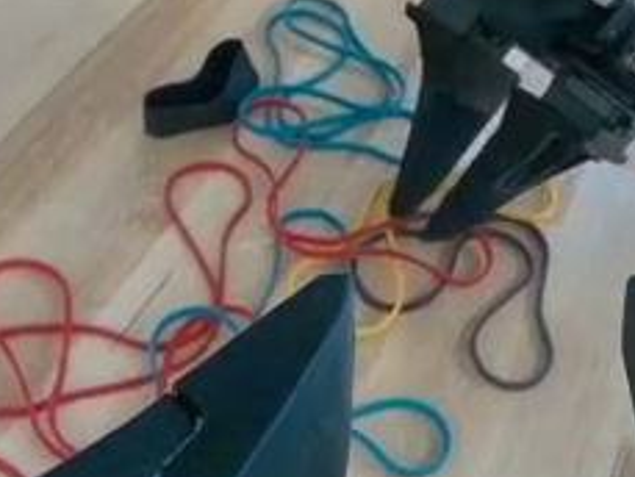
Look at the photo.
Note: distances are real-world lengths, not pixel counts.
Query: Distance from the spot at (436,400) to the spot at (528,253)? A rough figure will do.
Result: Around 76 mm.
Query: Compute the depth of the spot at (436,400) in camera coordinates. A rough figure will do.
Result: Around 305 mm.
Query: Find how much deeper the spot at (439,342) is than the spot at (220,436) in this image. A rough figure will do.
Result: Around 250 mm.
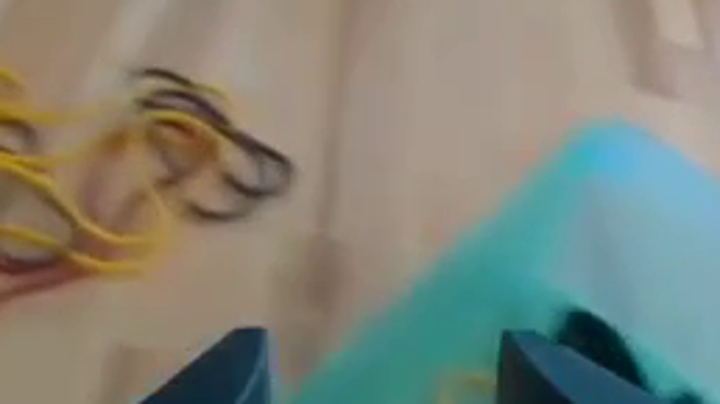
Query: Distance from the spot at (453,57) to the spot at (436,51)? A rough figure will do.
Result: Around 8 mm.
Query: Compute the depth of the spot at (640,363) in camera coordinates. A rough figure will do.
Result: Around 318 mm.
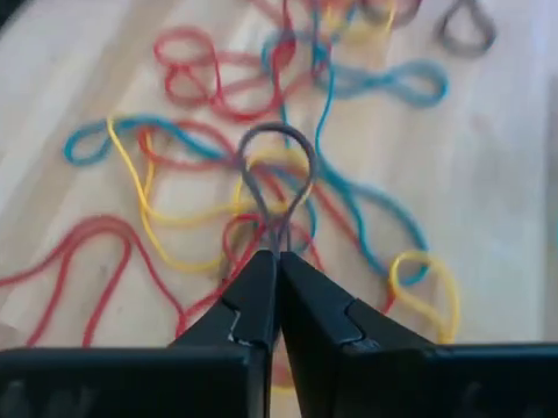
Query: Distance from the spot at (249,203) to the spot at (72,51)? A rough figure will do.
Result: Around 147 mm.
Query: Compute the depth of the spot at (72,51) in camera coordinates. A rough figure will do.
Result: Around 215 mm.
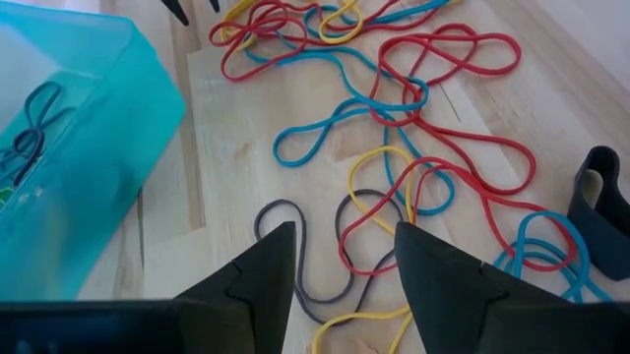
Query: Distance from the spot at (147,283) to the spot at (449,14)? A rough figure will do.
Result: Around 264 mm.
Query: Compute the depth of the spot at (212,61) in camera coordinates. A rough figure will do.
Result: Around 252 mm.
